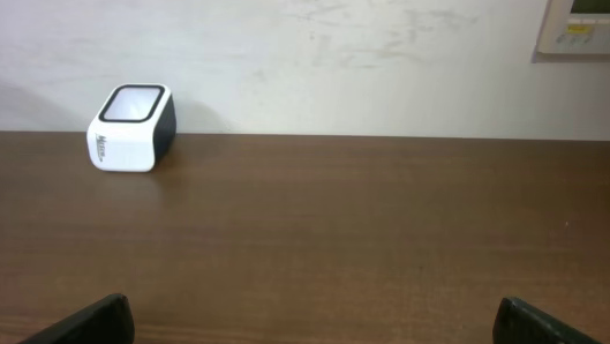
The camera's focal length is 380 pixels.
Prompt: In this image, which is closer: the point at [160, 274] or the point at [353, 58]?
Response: The point at [160, 274], I think.

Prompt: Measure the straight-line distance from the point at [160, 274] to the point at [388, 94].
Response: 43.1 centimetres or so.

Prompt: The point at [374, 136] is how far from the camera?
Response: 63.3 centimetres, roughly.

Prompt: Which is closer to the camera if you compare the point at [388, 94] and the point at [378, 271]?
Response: The point at [378, 271], by the look of it.

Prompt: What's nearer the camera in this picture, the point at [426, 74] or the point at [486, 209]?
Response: The point at [486, 209] is closer to the camera.

